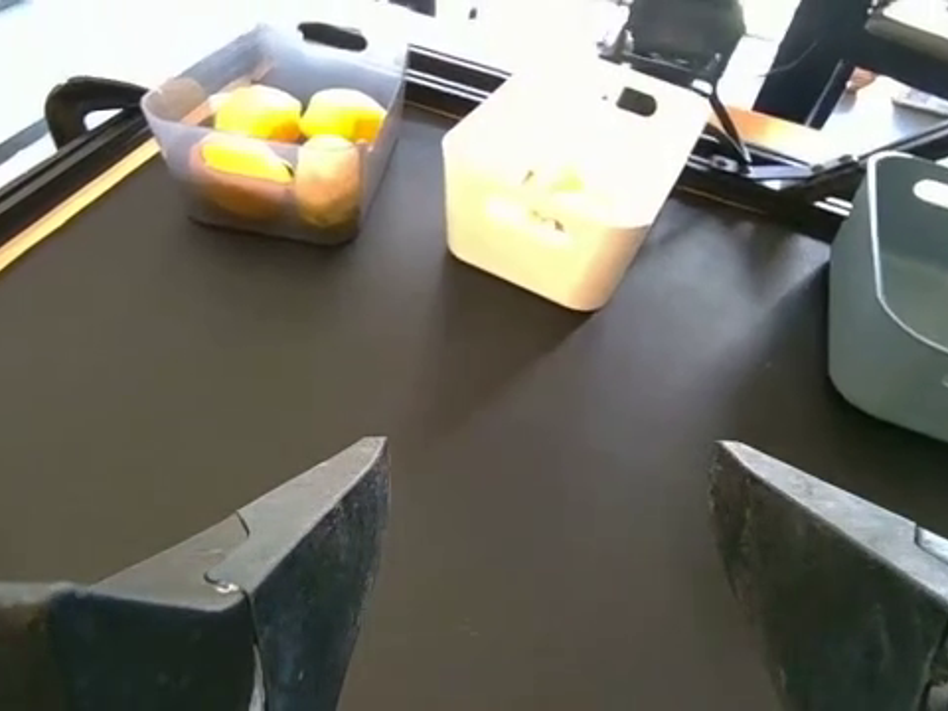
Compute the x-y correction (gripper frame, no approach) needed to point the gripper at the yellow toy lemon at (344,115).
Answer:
left: 4.3 in; up: 2.6 in
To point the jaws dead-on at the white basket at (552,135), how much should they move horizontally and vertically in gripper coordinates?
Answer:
right: 1.9 in; up: 2.0 in
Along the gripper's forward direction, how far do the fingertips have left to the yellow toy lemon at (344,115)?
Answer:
roughly 16.1 in
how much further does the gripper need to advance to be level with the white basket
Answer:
roughly 17.1 in
